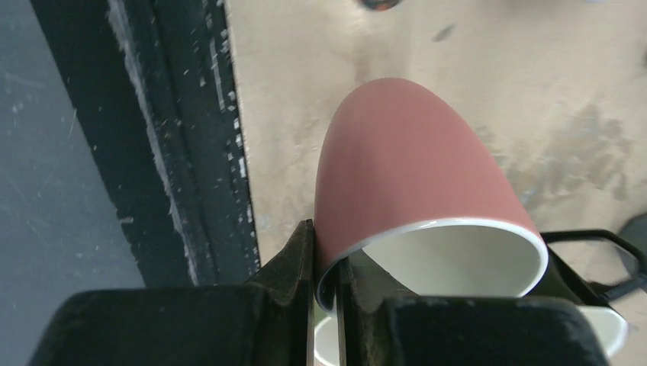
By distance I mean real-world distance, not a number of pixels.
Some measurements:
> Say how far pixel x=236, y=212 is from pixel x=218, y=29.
It's about 14.3 cm.
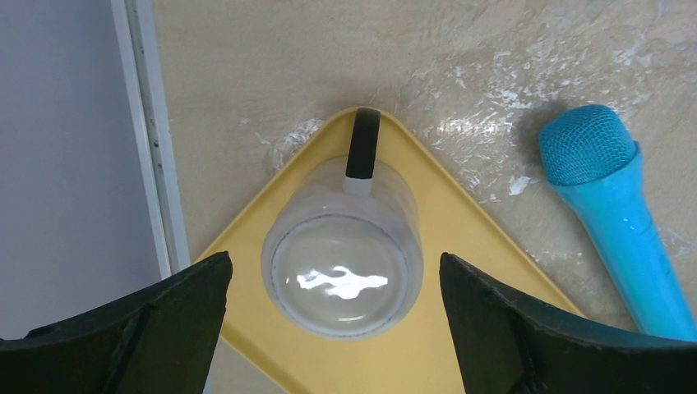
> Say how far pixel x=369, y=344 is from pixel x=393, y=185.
It's about 15.0 cm.
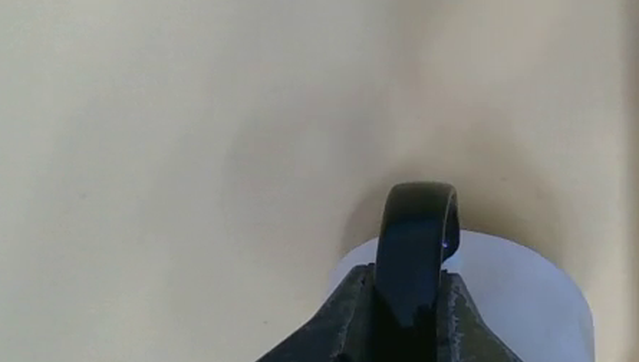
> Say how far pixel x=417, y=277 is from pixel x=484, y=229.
It's about 9.2 cm.
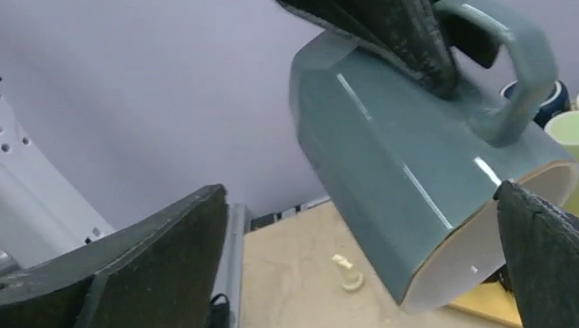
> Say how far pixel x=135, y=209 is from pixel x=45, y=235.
It's about 38.1 cm.
